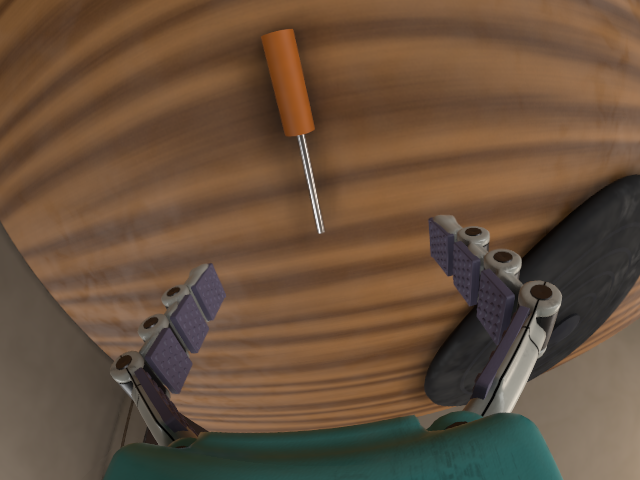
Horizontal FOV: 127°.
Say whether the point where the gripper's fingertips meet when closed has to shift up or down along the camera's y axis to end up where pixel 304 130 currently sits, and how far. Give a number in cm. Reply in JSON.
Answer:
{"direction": "up", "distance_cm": 7.1}

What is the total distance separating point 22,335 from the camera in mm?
972

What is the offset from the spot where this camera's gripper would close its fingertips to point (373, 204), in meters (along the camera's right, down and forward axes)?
(0.038, -0.035, 0.052)

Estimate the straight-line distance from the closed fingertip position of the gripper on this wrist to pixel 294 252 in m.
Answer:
0.077

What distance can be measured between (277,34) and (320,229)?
0.411 ft

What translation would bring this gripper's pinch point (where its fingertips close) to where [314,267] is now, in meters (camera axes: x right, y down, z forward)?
(-0.005, 0.012, 0.084)

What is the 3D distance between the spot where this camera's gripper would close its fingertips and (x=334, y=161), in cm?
7.0

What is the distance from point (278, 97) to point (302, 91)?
14mm

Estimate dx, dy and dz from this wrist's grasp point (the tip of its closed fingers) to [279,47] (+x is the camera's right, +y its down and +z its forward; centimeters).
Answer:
(-2.1, -10.9, -2.5)

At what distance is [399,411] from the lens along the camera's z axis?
1.473ft

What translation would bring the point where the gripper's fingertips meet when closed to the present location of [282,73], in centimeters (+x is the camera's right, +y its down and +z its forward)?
(-2.0, -9.7, -1.7)

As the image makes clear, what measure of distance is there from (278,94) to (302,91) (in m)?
0.013

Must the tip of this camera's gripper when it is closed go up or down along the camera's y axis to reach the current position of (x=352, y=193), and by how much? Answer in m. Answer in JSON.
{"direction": "up", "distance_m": 0.042}

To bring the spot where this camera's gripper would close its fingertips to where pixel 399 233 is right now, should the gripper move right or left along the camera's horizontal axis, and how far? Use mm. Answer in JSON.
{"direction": "right", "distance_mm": 61}

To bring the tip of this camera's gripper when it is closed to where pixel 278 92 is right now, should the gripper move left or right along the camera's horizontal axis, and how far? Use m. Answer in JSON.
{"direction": "left", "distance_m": 0.023}

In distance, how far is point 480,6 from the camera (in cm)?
11.8

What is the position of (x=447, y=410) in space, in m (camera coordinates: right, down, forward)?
(0.690, 0.922, 1.262)

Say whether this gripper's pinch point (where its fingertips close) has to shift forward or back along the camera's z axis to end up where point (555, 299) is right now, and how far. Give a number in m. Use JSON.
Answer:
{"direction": "back", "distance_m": 0.085}

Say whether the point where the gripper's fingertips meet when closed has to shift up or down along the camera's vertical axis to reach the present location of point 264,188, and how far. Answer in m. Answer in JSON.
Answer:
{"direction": "up", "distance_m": 0.045}

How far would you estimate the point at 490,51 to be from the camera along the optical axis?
0.136 metres
